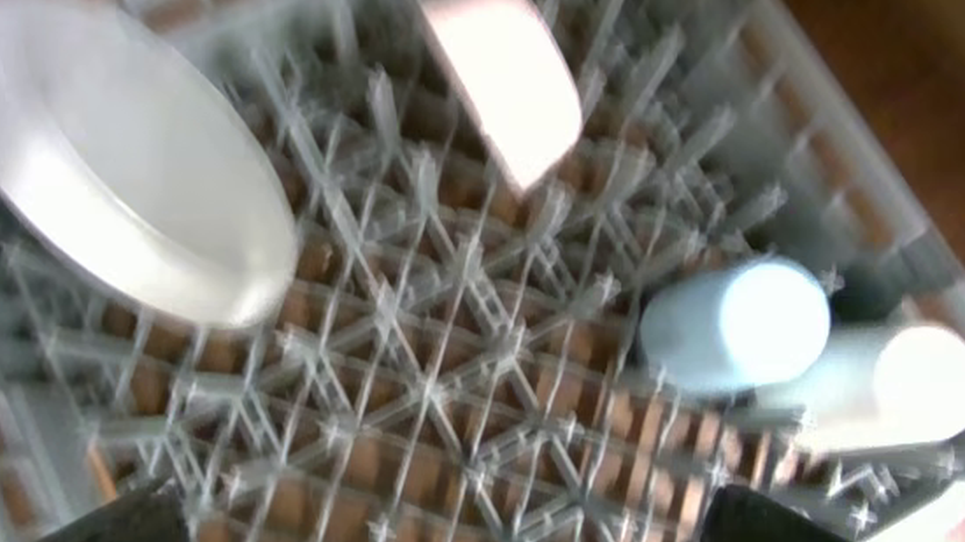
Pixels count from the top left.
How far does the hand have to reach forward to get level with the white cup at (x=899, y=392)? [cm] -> 16.8cm.
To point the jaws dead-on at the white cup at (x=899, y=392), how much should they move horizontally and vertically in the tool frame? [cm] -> 22.5cm right and 8.6cm down.
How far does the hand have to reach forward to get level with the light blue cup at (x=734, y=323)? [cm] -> 18.1cm.
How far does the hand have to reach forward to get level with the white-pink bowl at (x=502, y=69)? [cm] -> 23.3cm.
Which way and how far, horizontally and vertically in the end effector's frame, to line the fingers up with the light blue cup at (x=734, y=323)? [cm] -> 14.1cm right and 5.4cm down.
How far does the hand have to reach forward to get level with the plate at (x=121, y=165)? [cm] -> 15.9cm.
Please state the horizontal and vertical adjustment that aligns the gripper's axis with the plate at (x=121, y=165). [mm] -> 133mm left and 27mm up.
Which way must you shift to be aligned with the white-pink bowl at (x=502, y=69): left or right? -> Right.
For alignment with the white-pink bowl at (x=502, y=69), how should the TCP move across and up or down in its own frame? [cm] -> 2.6cm right and 6.0cm up.
